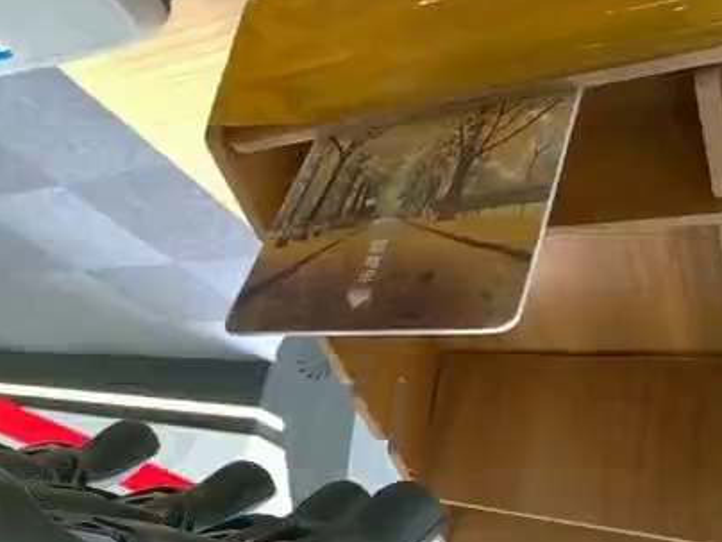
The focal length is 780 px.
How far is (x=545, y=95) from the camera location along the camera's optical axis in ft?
0.465

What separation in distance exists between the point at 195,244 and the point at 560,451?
2.196 m

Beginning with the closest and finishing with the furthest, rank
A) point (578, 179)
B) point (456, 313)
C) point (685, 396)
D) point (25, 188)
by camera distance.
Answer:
1. point (456, 313)
2. point (578, 179)
3. point (685, 396)
4. point (25, 188)

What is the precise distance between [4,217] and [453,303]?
103.82 inches

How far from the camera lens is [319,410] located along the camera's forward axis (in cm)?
130.4

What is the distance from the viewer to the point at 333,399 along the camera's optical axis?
1305 mm

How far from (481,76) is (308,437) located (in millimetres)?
1186

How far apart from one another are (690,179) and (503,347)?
0.374 feet

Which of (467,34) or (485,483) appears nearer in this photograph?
(467,34)

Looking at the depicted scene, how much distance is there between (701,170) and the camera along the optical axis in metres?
0.151

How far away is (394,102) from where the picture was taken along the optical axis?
6.09 inches

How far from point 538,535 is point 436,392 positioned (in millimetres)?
54

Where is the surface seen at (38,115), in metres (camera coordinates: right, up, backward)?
(-0.807, 0.391, -1.852)

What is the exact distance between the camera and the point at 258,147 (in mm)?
173

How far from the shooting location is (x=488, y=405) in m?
0.250

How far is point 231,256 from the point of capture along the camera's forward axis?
2.388m

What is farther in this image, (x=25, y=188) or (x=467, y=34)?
(x=25, y=188)

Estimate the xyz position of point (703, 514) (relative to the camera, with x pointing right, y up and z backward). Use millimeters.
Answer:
(86, -62, -209)

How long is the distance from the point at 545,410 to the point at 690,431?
3.9 cm

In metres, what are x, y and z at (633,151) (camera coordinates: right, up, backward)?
(0.052, 0.023, -0.161)

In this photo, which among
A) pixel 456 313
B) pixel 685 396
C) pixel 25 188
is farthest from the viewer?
pixel 25 188

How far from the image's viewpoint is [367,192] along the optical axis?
0.144m

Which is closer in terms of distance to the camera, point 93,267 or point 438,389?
point 438,389
